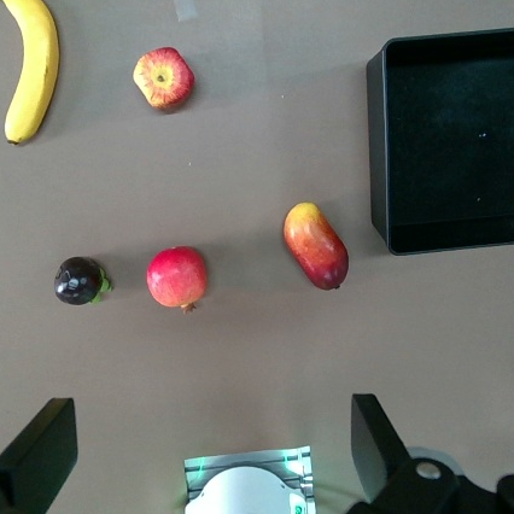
Operator: is a 10 cm opening between the fingers too small for the apple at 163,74?
1: No
2: Yes
Robot: 1
Operator: If the apple stays put, which way does the banana go to reach it, right or left?
1: left
2: right
Robot: 2
Operator: Is the round red pomegranate narrow enough for a 3 cm grip?
1: No
2: Yes
Robot: 1
Operator: Taking the round red pomegranate as the fixed target, in which direction, right or left, must the box at 498,128 travel within the frame?
1: right
2: left
Robot: 2
Operator: Judging by the image, which way, down or up, should the round red pomegranate go to reach the box at 498,128?
1: down
2: up
Robot: 2
Operator: In the image, should the banana move up or down to reach the box at 498,128?
1: up
2: down
Robot: 2
